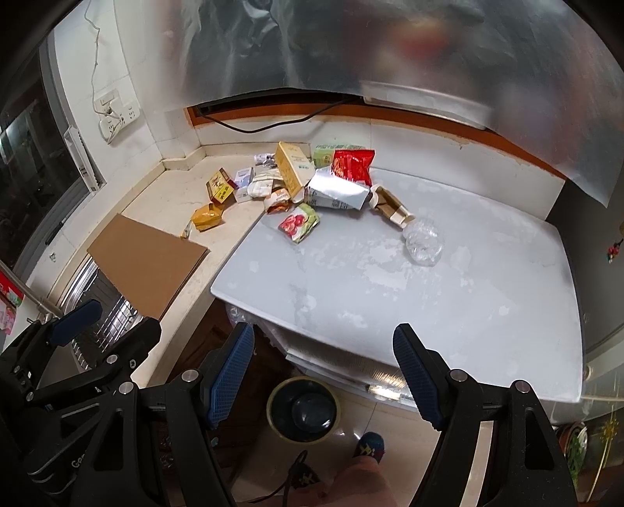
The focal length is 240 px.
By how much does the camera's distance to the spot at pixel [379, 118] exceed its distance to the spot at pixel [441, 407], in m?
The spot at pixel [379, 118] sits 0.350 metres further back.
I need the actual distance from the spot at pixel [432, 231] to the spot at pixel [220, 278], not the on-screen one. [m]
0.353 metres or so.
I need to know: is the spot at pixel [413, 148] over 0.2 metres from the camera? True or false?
true
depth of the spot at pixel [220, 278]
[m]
0.380 metres or so.
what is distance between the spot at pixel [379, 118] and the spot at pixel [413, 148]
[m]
Close to 0.094 metres.
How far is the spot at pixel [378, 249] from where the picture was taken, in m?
The spot at pixel [378, 249] sits about 0.375 metres away.
